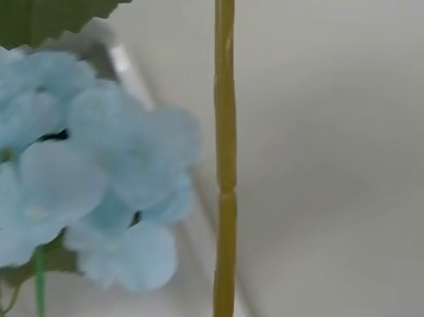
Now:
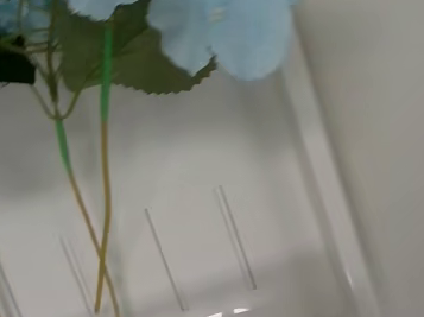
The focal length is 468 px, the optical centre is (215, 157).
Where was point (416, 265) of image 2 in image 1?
out of view
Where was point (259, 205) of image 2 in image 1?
out of view
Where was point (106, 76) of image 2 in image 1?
[43, 274]
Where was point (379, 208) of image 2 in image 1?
out of view
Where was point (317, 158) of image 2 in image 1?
out of view
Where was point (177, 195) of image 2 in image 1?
out of view
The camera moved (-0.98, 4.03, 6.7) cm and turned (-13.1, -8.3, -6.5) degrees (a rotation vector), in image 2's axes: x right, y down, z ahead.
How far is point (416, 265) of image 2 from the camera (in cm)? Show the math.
In image 1: out of view, so can't triangulate
Depth ~ 31.5 cm
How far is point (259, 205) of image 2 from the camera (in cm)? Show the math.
In image 1: out of view, so can't triangulate
Depth ~ 30.4 cm
